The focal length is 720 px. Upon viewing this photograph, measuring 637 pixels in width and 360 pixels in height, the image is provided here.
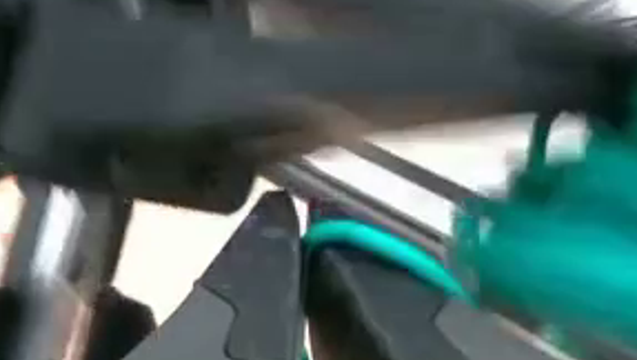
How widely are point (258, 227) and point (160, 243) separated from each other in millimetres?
418

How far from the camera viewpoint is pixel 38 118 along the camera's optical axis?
10.2cm

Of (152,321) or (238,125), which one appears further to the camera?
(152,321)

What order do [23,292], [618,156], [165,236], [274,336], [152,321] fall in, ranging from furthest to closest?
[165,236] > [152,321] > [23,292] > [618,156] > [274,336]

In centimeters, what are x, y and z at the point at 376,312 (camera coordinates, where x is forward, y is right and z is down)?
(7.3, 0.5, 1.3)

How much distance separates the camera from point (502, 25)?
90 mm

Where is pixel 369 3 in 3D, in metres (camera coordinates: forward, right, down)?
(0.096, 0.007, -0.024)

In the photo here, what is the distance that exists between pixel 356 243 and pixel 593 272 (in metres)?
0.026

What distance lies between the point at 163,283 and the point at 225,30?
1.254 feet

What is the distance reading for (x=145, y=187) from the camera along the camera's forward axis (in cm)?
12.0

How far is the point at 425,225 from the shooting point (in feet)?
1.529

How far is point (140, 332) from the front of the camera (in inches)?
6.38

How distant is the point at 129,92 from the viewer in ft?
0.337

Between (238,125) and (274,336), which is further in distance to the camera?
(238,125)

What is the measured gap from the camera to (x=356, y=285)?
0.260 feet

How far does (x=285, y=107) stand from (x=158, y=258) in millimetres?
402

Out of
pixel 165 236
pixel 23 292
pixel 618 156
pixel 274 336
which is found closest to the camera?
pixel 274 336

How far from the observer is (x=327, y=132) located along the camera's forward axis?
0.348 ft

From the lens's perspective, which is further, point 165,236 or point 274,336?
point 165,236

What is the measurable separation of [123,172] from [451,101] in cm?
5.4

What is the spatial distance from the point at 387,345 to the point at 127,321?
102 mm

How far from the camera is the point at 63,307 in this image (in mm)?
130

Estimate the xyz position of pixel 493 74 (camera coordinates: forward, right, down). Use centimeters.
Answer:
(9.0, 2.1, -1.3)
